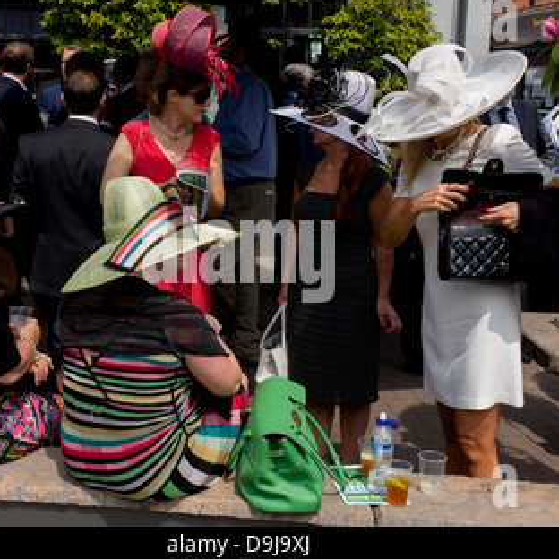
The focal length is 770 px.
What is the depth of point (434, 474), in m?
3.001
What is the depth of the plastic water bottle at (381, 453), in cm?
291.0
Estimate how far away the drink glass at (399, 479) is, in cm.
275.3
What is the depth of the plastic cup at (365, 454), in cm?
296.5
